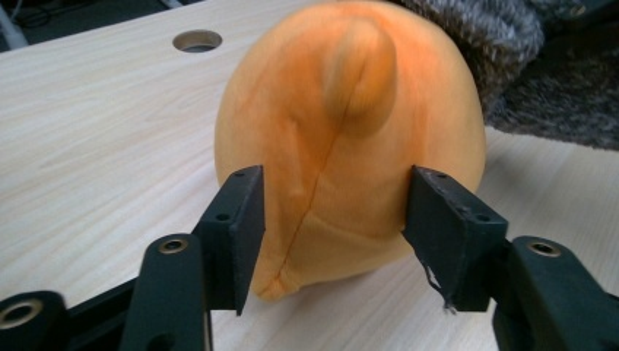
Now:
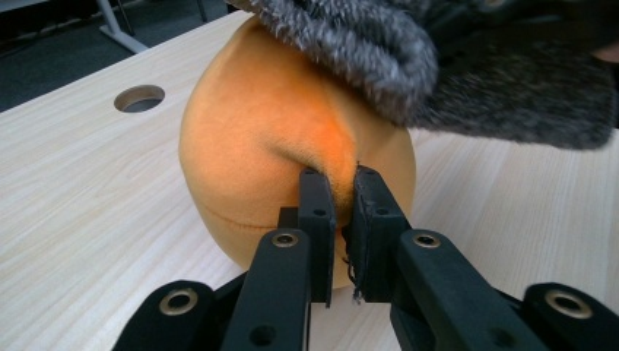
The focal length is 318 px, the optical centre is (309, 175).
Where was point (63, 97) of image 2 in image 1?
[125, 30]
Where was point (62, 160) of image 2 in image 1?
[118, 84]
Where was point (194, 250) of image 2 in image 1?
hidden
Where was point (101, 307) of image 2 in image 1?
[142, 219]
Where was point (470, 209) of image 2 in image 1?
[529, 192]
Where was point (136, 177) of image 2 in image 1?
[187, 109]
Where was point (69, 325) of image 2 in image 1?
[111, 228]
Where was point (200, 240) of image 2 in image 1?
hidden
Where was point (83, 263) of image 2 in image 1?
[129, 177]
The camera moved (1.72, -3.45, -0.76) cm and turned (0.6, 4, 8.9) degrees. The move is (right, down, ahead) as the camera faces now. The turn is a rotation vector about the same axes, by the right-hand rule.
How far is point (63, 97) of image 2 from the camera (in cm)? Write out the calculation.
Same point in image 1: (125, 30)
Lens distortion: small
Without the rotation = (125, 30) rotated by (-0.6, -4, -8.9) degrees = (74, 60)
Disparity in y = 60 - 97 = -37 px
Pixels from centre = 60 - 175 = -115 px
Depth = (focal length * move down - pixels from centre * move ahead) / disparity = (318 * (-3.45) - (-115) * (-0.76)) / (-37) = (-1097.1 - 87.4) / (-37) = -1184.5 / (-37) = 32.0 cm
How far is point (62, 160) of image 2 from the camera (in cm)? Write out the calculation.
Same point in image 1: (118, 84)
Lens distortion: small
Without the rotation = (118, 84) rotated by (-0.6, -4, -8.9) degrees = (75, 117)
Disparity in y = 117 - 160 = -43 px
Pixels from centre = 117 - 175 = -58 px
Depth = (focal length * move down - pixels from centre * move ahead) / disparity = (318 * (-3.45) - (-58) * (-0.76)) / (-43) = (-1097.1 - 44.08) / (-43) = -1141.18 / (-43) = 26.5 cm
